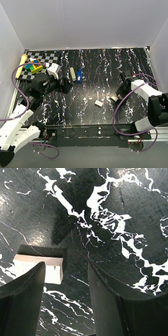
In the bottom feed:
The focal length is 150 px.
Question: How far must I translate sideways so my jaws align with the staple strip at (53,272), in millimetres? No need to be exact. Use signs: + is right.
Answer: -15

